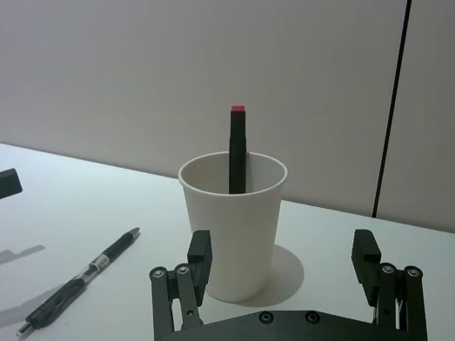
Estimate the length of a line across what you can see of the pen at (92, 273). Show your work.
True span ≈ 14.1 cm
Endpoints: (20, 336), (139, 233)
Span in the image = √((139 - 20)² + (336 - 233)²) = 157 px
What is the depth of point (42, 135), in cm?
60.6
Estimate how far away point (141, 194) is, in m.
0.476
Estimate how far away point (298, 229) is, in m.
0.403
